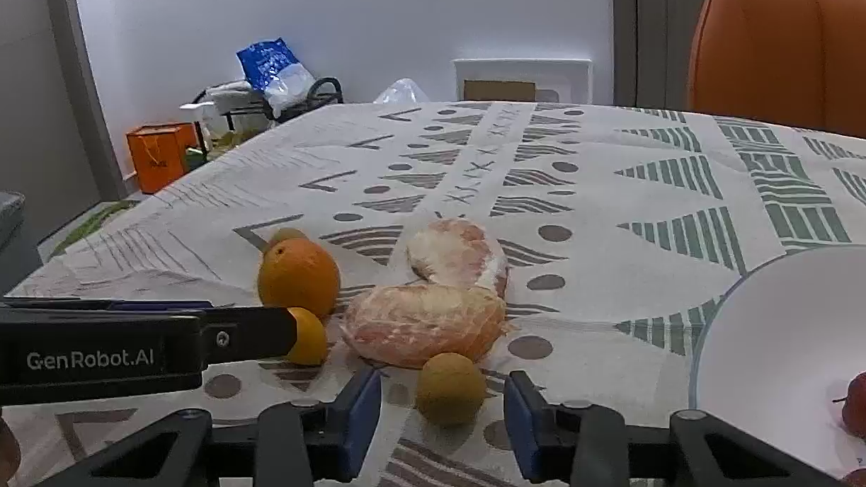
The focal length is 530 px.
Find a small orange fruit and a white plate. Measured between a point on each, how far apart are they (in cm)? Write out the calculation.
Small orange fruit: pixel (296, 270), depth ≈ 23.3 cm
White plate: pixel (823, 316), depth ≈ 17.2 cm
Difference across the image ≈ 22.1 cm
Depth difference = 23.3 - 17.2 = 6.1 cm
Total distance = √(difference across the image² + depth difference²) = √(22.1² + 6.1²) = 22.9 cm
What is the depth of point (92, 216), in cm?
222.8
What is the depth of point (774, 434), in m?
0.147
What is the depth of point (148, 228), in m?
0.352
